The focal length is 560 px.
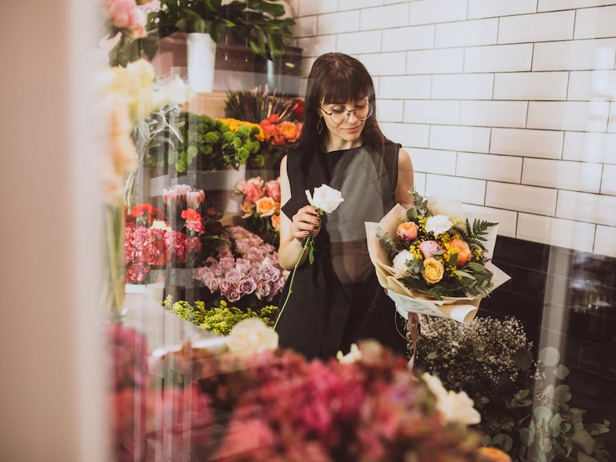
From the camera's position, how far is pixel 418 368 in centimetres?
102

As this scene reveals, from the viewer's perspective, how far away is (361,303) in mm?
1051

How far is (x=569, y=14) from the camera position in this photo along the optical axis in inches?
41.8

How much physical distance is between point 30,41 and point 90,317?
0.49 meters

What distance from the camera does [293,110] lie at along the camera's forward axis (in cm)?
107

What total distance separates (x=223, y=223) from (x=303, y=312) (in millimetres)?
228

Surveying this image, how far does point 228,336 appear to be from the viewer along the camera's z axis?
1.02 m

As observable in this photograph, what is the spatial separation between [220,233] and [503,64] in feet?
2.07

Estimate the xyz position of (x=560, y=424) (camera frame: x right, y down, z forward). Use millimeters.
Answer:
(516, 397, 1154)

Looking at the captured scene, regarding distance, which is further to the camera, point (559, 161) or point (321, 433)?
point (559, 161)

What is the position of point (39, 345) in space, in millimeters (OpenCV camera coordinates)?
(-501, 213, 1032)

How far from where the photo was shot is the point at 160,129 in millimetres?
971

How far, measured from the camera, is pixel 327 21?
1089mm

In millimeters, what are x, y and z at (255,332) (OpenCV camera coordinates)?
(-97, 186, 1028)

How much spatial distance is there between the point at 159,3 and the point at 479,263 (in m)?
0.76

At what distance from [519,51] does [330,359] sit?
2.23ft

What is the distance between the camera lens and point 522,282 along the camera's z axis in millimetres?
1126

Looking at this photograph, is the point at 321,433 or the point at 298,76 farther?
the point at 298,76

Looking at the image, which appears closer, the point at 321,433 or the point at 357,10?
the point at 321,433

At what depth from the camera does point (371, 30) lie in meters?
1.08

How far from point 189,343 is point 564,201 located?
0.77m
